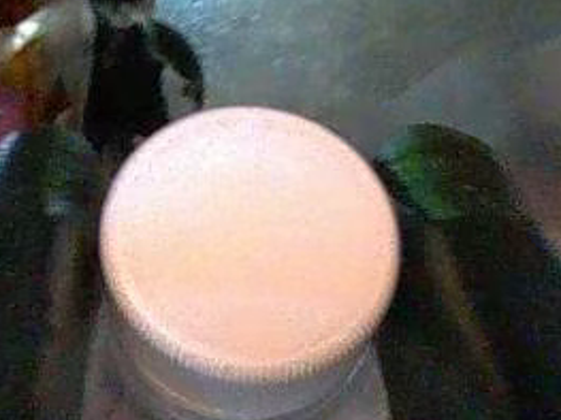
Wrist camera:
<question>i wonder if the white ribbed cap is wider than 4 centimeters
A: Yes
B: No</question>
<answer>B</answer>
